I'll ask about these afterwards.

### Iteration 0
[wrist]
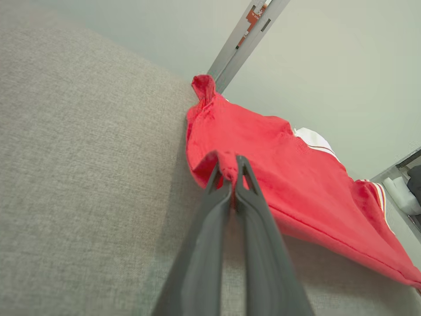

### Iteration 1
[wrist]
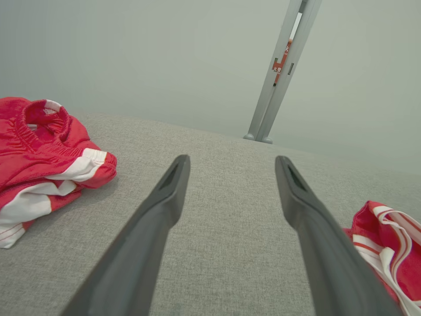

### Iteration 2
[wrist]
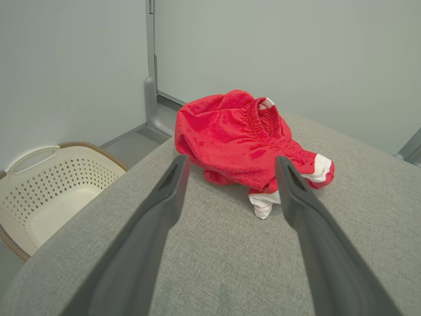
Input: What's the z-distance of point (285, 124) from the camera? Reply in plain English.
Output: About 34.1 centimetres.
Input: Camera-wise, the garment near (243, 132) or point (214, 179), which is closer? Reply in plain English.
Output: It looks like point (214, 179) is nearer.
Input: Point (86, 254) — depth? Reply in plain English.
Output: Roughly 20.3 centimetres.
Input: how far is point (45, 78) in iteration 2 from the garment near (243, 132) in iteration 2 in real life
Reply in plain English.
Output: That's roughly 43.2 centimetres.
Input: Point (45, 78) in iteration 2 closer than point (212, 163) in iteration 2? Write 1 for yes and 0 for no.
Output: 0
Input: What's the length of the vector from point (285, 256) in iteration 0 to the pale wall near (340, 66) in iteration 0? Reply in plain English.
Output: Roughly 76.1 centimetres.
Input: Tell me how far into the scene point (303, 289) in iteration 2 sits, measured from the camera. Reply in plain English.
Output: Estimated at 18.9 centimetres.
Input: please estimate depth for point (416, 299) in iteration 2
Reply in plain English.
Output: About 18.6 centimetres from the camera.
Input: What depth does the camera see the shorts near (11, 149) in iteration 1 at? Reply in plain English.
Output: Roughly 24.7 centimetres.
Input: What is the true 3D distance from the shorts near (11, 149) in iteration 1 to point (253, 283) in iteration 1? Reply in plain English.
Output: Best guess: 29.6 centimetres.
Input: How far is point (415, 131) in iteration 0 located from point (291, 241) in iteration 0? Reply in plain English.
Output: Somewhere around 105.1 centimetres.
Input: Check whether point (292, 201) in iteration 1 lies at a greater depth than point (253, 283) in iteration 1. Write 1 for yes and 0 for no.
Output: 0
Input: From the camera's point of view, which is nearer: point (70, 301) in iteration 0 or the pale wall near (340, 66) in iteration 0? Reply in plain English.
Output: Point (70, 301) in iteration 0 is in front.
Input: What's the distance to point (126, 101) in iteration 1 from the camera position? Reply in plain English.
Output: Its depth is about 68.9 centimetres.
